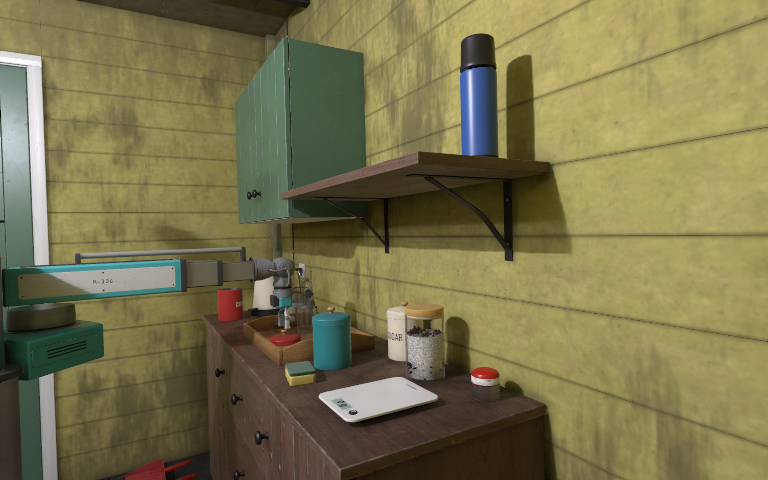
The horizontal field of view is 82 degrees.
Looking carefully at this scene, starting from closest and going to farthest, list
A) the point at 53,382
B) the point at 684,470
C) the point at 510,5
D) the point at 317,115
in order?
the point at 684,470 < the point at 510,5 < the point at 317,115 < the point at 53,382

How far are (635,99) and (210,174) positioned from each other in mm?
2182

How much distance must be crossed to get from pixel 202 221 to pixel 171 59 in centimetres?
87.0

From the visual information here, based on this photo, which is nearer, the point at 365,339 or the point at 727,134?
the point at 727,134

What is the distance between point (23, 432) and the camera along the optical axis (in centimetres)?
203.0

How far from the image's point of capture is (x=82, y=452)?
2145 mm

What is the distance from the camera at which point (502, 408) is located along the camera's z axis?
3.008ft

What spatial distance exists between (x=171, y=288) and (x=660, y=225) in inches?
47.30

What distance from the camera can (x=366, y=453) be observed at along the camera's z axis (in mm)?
744

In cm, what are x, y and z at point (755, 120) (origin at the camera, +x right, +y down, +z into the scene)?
(51.5, -16.6, 61.0)

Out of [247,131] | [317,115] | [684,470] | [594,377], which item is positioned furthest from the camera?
[247,131]

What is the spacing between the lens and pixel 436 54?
4.044 feet

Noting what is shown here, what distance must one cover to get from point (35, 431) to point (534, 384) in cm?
231.1

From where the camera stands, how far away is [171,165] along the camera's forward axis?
2334 millimetres

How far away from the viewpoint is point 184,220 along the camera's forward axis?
236.6cm

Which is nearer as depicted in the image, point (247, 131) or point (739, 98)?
point (739, 98)

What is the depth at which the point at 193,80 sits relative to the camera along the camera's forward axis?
2.386m

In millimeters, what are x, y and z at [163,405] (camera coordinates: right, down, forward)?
(-1164, 874, 2320)

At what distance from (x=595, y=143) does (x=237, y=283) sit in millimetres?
2129

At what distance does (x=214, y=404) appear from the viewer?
191.2 centimetres

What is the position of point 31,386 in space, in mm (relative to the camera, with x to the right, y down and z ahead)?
(-1639, 681, 2043)

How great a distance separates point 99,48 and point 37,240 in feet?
3.213

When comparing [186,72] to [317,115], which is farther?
[186,72]
